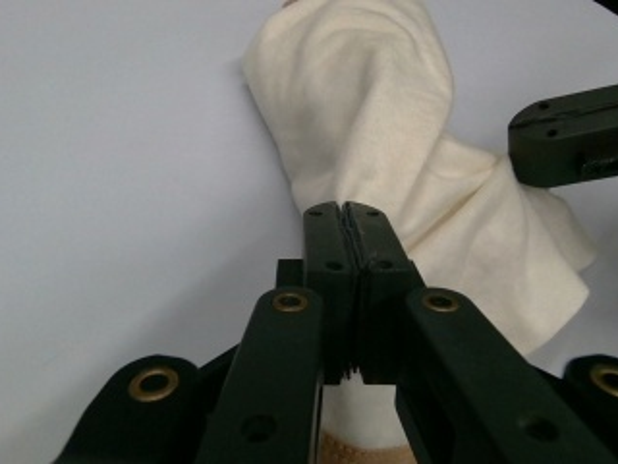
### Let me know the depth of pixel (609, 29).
It's roughly 34.2cm from the lens.

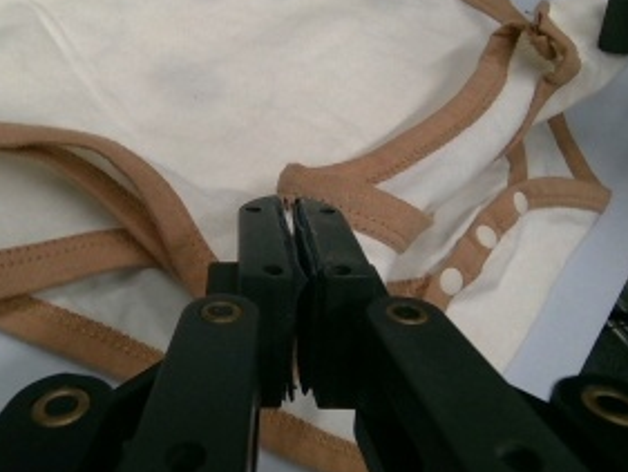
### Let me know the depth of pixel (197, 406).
It's roughly 5.4cm from the lens.

